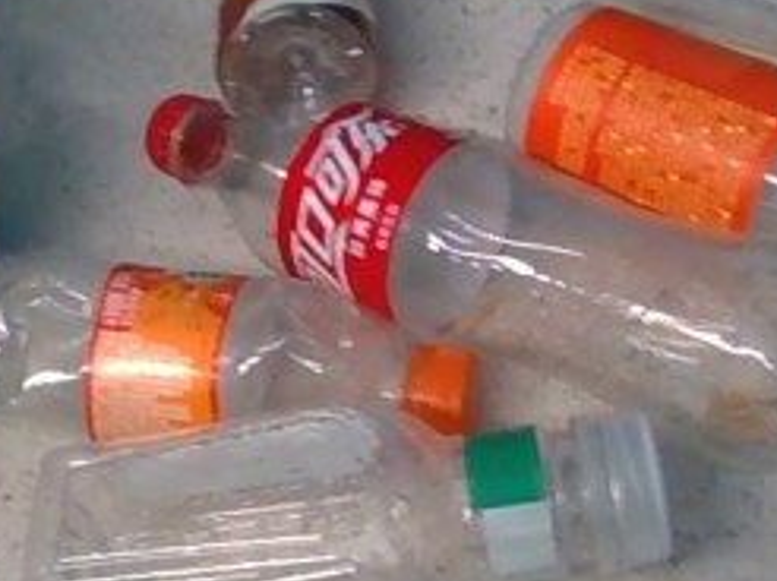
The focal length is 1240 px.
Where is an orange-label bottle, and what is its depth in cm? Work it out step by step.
Position in the image: (649, 112)
Opposite edges: (538, 74), (772, 160)
Span in pixels = sqrt((772 - 538)^2 + (160 - 74)^2) = 249 px
Real span: about 7.3 cm
Distance = focal length * real span / span in pixels = 1240 * 7.3 / 249 = 36.4 cm
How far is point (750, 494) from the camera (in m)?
0.334
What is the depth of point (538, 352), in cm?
34.8
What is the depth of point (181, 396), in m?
0.354
